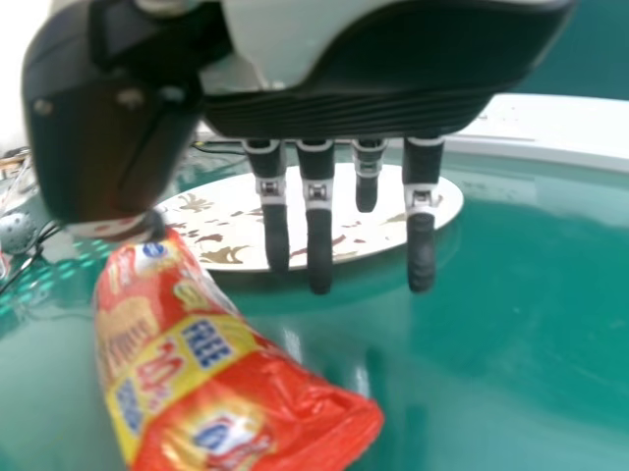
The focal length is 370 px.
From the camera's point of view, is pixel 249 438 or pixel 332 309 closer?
pixel 249 438

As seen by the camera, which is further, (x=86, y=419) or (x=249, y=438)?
(x=86, y=419)

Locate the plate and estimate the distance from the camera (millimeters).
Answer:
(236, 187), 415 millimeters

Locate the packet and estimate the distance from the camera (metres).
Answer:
(236, 384), 0.080 metres

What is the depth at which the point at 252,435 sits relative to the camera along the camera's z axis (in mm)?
73

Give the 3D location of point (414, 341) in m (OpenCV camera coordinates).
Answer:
(0.036, 0.049, 0.164)

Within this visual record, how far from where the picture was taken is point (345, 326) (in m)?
0.179

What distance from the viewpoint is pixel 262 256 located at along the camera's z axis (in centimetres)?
25.0

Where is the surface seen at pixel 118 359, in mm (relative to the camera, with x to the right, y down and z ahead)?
(-62, 35, 92)

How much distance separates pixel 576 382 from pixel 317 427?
11.2cm

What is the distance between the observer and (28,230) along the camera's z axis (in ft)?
0.919

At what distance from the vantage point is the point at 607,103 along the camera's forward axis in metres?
0.439

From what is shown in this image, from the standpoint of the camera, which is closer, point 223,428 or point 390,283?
point 223,428

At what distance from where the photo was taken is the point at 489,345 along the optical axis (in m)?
0.154

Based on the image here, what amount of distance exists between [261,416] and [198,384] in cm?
1.7

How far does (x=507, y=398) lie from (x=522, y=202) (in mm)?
248

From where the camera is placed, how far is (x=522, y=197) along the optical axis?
338 mm

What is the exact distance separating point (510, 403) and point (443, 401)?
0.026m

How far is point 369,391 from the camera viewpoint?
13.8 centimetres
